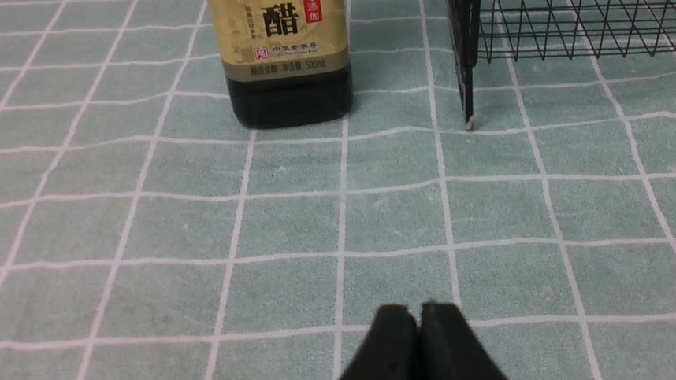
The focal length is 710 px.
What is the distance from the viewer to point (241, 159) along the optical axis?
363 mm

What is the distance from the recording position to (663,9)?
1.449 feet

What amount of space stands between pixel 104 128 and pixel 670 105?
1.006 feet

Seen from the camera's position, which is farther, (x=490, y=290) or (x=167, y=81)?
(x=167, y=81)

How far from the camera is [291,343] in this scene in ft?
0.914

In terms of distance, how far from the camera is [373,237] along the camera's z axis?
1.037ft

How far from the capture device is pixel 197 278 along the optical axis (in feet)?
1.007

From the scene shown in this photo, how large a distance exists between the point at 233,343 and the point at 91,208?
11.1 centimetres

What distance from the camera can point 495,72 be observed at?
1.346ft

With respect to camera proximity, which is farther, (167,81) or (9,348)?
(167,81)

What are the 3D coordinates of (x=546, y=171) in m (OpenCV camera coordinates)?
(0.102, -0.009, 0.341)

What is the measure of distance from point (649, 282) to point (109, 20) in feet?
1.204

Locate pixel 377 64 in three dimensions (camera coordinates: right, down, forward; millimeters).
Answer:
(23, -75, 418)

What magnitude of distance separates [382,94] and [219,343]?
175 millimetres

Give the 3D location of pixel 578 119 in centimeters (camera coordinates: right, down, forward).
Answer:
(12.8, -3.7, 37.0)

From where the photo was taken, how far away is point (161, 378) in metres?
0.273

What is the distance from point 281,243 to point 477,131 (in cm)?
12.1

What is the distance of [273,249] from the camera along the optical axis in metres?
0.315

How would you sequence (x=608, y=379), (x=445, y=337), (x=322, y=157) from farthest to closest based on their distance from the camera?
(x=322, y=157), (x=608, y=379), (x=445, y=337)

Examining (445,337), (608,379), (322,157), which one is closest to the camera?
(445,337)

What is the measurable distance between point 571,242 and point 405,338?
22.3cm

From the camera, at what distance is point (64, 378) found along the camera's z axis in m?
0.277
